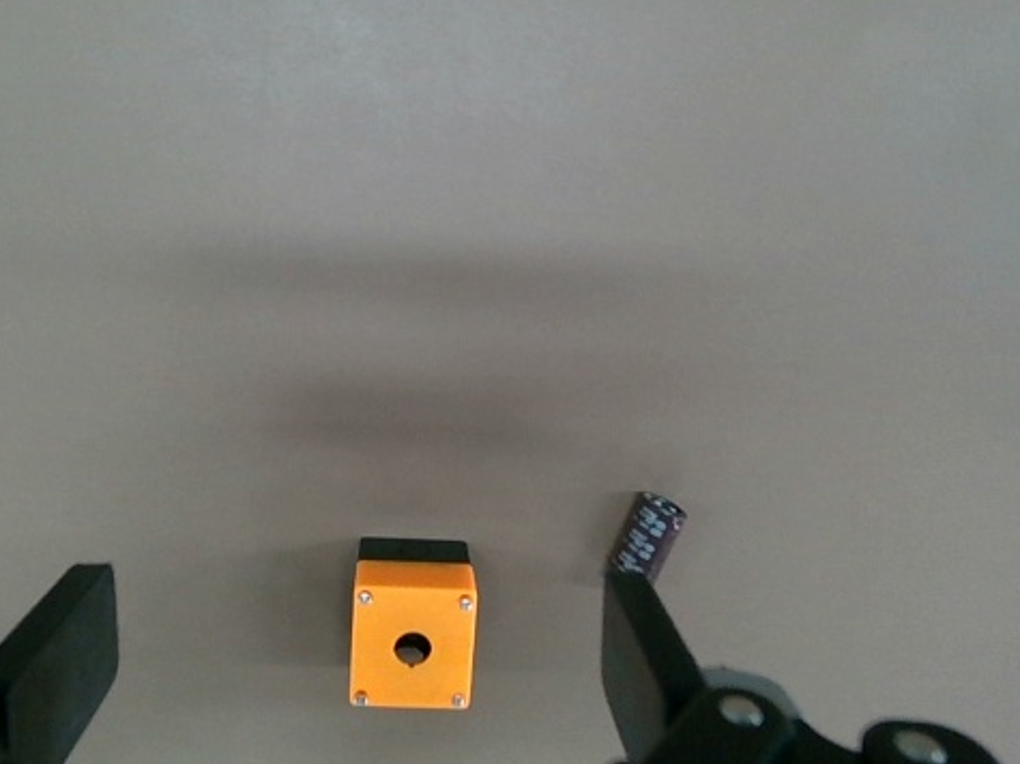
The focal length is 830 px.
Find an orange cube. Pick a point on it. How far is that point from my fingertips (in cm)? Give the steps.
Where the fingertips would meet: pixel (367, 591), depth ≈ 16.4 cm
Orange cube: pixel (417, 632), depth ≈ 48.5 cm
Forward = object depth − fingertip depth = 48.5 − 16.4 = 32.1 cm
Right of the fingertips ≈ 0.8 cm
Down from the fingertips ≈ 14.1 cm
Distance = √(forward² + right² + down²) = √(32.1² + 0.8² + 14.1²) = 35.1 cm
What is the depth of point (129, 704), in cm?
55.2
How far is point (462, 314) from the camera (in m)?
0.513
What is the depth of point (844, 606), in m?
0.554
